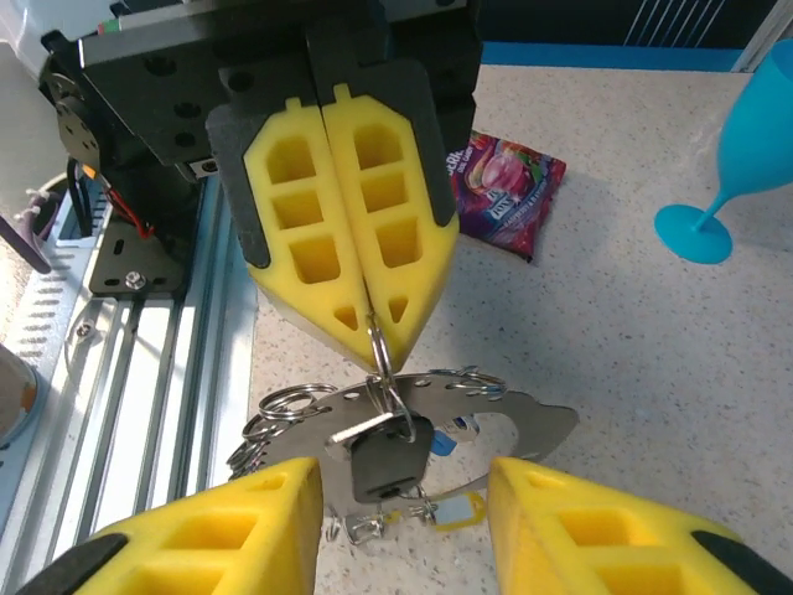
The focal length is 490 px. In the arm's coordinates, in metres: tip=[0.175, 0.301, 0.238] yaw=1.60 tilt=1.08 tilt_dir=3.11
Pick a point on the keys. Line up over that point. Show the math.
Keys: at (389, 461)
Spot straight below the gripper: (362, 591)
Error right in the image: about -0.001 m
Error up in the image: about 0.017 m
Image right, in the arm's axes = (cos(yaw), sin(yaw)) = (cos(1.60), sin(1.60)) = (-0.029, 1.000)
Image up, in the arm's axes = (-sin(yaw), cos(yaw)) = (-1.000, -0.029)
Move = error right * image right + error up * image up = -0.001 * (-0.029, 1.000) + 0.017 * (-1.000, -0.029) = (-0.017, -0.001) m
Goal = tip + move = (0.175, 0.301) + (-0.017, -0.001) = (0.158, 0.300) m
Length of the move = sqrt((-0.017)^2 + (-0.001)^2) = 0.017 m
Lined up to begin with (within 0.02 m)? 0.017 < 0.02, so yes
